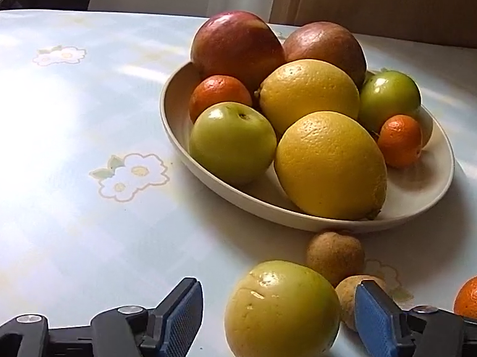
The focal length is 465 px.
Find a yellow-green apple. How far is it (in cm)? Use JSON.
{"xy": [283, 319], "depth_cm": 16.4}
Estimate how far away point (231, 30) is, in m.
0.292
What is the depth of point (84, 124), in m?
0.287
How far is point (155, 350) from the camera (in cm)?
9.3
